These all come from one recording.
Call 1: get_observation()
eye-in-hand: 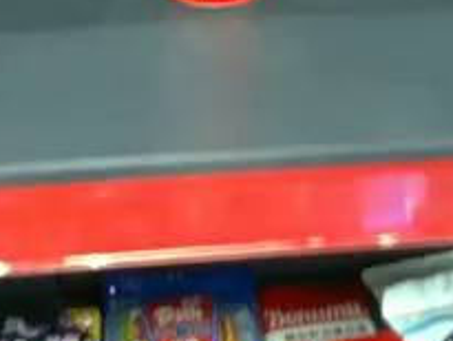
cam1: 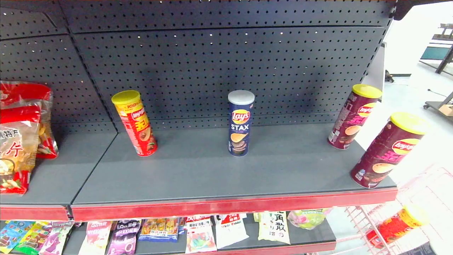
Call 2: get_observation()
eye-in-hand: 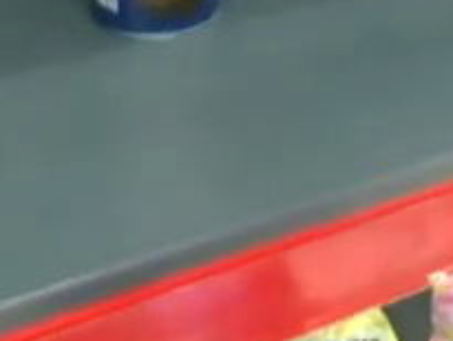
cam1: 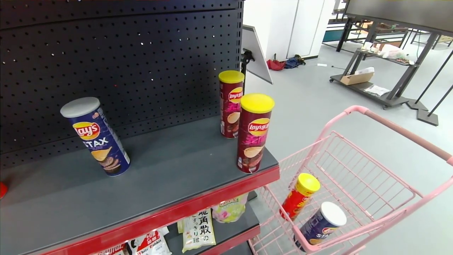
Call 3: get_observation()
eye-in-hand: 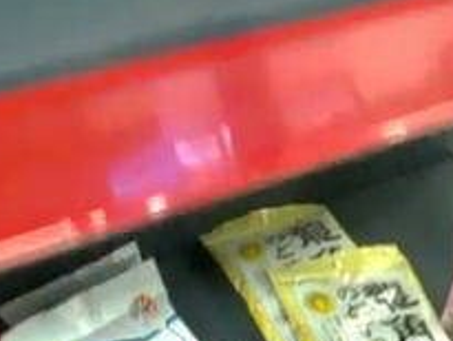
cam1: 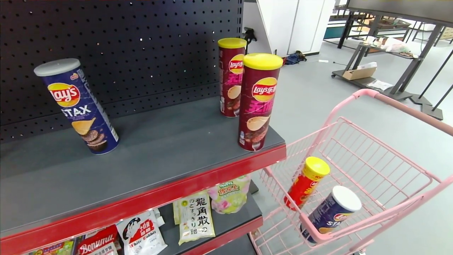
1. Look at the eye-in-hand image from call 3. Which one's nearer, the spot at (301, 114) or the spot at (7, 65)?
the spot at (7, 65)
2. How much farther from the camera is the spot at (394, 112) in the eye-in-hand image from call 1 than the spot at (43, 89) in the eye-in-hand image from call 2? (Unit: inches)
2.2 inches
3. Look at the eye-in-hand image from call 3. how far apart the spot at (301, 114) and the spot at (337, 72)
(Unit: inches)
0.6 inches
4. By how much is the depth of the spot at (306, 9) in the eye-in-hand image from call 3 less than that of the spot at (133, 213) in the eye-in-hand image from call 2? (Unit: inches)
2.2 inches
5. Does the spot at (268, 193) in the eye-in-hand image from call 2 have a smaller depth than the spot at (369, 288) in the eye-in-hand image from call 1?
yes
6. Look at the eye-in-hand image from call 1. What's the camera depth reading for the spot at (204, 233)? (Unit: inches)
13.7 inches
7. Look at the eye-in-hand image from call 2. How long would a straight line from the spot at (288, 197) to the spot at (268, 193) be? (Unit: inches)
0.3 inches
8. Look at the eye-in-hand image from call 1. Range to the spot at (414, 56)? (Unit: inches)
17.0 inches
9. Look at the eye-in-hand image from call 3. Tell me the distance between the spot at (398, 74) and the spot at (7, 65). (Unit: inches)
4.5 inches
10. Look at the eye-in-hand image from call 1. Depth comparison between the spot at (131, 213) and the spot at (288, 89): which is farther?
the spot at (288, 89)
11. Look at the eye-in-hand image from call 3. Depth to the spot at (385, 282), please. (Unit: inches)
25.9 inches
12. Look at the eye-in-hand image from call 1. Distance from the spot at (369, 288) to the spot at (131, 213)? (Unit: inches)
20.1 inches
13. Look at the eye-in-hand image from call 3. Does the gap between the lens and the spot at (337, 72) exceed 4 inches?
yes
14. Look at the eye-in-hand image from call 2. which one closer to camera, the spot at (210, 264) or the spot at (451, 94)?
the spot at (210, 264)
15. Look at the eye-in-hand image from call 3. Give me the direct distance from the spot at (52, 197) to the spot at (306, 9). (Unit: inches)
3.4 inches
